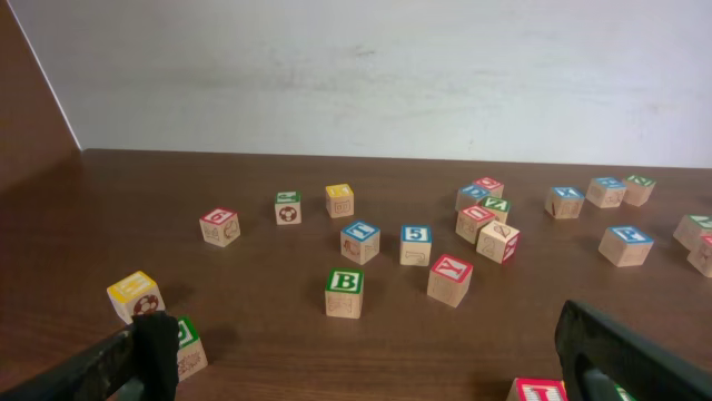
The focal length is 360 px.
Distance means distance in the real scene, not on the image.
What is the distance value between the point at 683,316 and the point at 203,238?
483mm

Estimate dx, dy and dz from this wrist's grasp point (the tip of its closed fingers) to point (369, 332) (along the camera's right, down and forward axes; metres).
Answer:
(0.013, 0.076, 0.209)

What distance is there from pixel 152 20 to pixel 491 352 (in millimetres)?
627

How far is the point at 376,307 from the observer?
1.074ft

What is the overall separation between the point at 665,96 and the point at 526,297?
443 millimetres

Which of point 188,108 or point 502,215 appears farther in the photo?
point 188,108

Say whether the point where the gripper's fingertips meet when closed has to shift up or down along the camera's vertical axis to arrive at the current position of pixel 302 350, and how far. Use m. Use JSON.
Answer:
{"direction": "down", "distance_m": 0.085}

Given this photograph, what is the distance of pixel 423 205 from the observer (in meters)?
0.48

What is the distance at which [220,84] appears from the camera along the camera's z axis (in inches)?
22.93

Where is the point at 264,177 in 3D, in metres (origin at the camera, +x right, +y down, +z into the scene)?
(-0.142, -0.037, 0.559)

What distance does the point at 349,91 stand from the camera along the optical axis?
573mm

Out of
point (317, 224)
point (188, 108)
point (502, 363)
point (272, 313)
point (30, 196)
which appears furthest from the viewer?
point (188, 108)

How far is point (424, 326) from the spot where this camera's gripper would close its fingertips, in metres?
0.23

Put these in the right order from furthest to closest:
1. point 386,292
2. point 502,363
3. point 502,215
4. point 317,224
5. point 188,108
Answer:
point 188,108
point 317,224
point 502,215
point 386,292
point 502,363

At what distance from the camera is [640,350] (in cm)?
6.4

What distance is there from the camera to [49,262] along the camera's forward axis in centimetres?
38.3

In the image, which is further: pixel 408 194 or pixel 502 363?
pixel 408 194

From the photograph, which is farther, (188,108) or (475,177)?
(188,108)

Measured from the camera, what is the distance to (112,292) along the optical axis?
0.30m

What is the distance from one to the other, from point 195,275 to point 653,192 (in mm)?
622

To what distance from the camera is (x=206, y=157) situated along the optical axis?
629 millimetres

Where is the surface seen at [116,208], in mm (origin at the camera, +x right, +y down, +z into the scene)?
(-321, 10, 479)

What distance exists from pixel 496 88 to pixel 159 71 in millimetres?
536

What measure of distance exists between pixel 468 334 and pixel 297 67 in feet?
1.48

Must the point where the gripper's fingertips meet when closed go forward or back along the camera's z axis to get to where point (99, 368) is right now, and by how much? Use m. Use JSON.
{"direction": "back", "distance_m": 0.030}

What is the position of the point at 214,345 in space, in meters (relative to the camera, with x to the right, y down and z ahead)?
(-0.115, 0.117, 0.292)

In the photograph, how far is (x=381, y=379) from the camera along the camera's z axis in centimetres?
26.6
